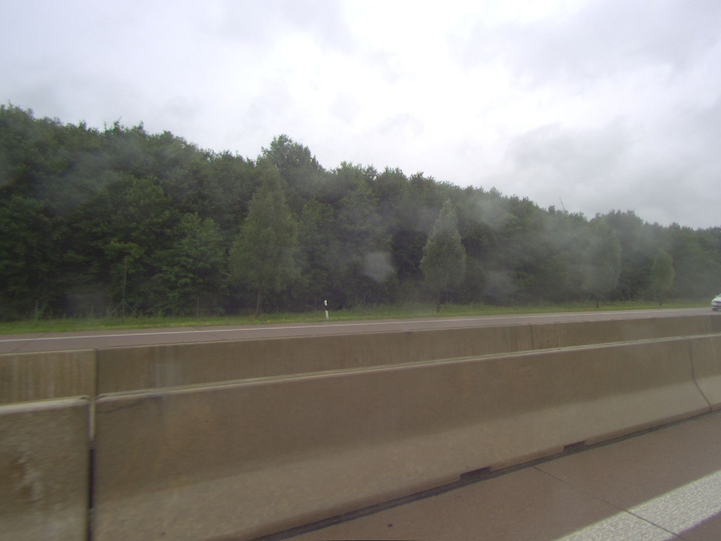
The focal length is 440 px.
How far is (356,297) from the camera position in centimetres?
4753

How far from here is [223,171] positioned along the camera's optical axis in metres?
49.2

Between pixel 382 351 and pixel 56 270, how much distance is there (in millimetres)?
38807

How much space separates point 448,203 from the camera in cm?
4142

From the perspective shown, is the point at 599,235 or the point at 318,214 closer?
the point at 318,214

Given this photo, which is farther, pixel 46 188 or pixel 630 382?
pixel 46 188

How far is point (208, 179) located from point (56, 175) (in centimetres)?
1200

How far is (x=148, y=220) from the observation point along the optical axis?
3883 cm

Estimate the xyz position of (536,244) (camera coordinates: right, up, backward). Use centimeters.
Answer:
(2348, 335, -5852)

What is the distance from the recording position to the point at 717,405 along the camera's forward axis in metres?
5.05

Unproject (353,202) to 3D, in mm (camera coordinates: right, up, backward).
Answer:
(-746, 7177, -48509)

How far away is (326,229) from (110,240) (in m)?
19.7

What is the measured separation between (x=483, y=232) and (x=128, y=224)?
38784mm

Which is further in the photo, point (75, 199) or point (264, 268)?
point (75, 199)

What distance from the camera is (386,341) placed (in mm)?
5773

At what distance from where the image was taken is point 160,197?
38864 mm

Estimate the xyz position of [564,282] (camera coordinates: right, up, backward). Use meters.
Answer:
(27.63, -1.55, -59.20)

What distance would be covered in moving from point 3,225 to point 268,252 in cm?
1929

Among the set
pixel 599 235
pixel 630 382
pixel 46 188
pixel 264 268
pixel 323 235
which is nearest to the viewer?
pixel 630 382

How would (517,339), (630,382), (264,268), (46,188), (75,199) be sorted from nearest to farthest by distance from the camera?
(630,382), (517,339), (264,268), (46,188), (75,199)

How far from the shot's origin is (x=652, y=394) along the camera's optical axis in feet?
15.2

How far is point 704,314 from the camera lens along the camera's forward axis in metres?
9.89

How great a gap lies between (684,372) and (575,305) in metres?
30.1
